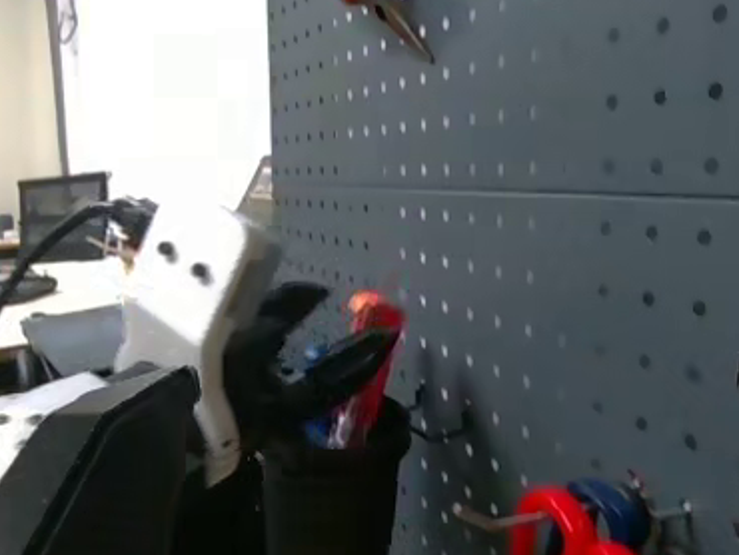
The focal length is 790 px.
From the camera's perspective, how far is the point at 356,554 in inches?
15.68

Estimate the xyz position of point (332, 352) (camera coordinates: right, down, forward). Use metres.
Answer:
(-0.016, 0.034, 0.357)

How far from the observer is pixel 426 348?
43.6cm

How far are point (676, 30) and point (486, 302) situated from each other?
155mm

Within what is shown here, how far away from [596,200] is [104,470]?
0.252 metres

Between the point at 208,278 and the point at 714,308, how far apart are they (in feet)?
0.551

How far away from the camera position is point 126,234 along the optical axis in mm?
311

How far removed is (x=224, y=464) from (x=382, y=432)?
117 millimetres

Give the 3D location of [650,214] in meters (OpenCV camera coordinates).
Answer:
(0.098, -0.022, 0.273)

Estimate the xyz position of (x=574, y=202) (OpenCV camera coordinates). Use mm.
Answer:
(81, -29, 310)

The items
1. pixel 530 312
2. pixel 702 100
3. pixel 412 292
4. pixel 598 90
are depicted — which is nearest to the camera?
pixel 702 100

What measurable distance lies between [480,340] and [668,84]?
6.29 inches

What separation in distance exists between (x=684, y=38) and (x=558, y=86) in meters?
0.065

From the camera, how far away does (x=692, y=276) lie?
25.7cm

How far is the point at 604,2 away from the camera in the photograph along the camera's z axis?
0.948 ft

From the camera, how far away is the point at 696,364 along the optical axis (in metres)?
0.258

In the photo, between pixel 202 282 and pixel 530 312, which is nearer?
pixel 202 282

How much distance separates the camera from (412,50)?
0.426 m

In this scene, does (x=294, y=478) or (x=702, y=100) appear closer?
(x=702, y=100)

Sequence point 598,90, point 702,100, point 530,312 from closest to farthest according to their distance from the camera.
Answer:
1. point 702,100
2. point 598,90
3. point 530,312

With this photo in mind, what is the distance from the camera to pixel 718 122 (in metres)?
0.246

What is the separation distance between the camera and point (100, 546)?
75mm

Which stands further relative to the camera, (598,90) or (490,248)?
(490,248)
